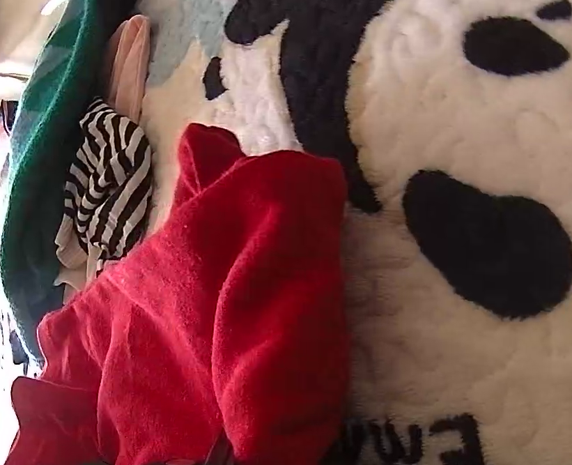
Along the camera's viewing axis, the spot at pixel (x=353, y=12) is 16.3 cm out.
The camera sees the spot at pixel (x=476, y=281) at a depth of 12.6 cm.
From the lens, the spot at pixel (x=499, y=455) is about 11.2 cm away.
